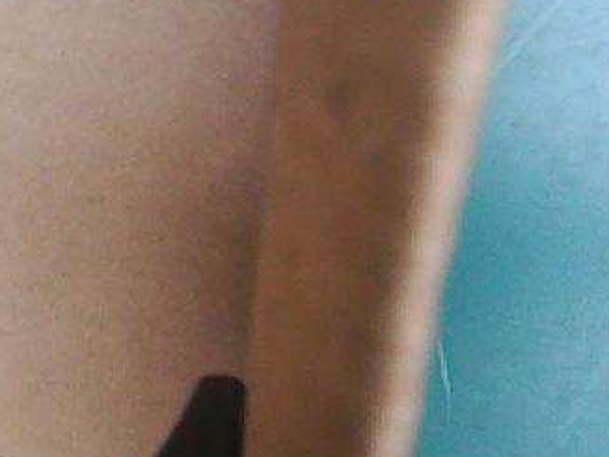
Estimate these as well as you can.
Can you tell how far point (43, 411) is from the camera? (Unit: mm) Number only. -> 161
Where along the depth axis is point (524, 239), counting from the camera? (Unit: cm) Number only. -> 15.0
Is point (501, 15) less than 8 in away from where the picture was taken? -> yes
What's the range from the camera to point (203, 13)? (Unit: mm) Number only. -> 140
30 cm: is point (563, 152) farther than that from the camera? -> no
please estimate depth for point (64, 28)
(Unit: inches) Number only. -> 5.6
